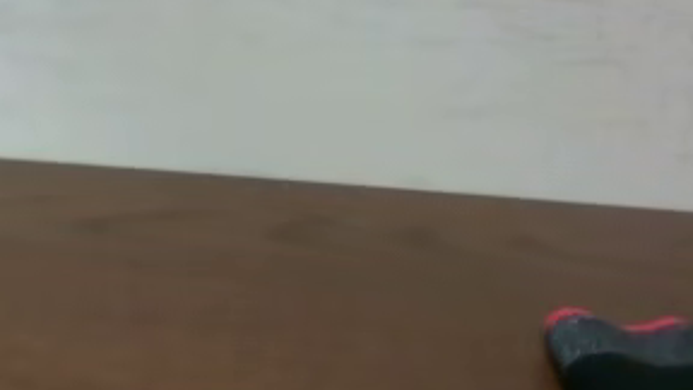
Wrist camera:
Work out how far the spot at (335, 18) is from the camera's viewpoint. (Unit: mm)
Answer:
Roughly 570 mm from the viewpoint.
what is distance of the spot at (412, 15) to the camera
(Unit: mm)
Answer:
I'd estimate 572 mm.
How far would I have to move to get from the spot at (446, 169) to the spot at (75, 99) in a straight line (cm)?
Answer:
29 cm or so.
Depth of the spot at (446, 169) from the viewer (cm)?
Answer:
Estimated at 62 cm.
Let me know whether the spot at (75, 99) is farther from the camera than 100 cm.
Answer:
no
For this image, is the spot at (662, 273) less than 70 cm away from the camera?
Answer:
yes
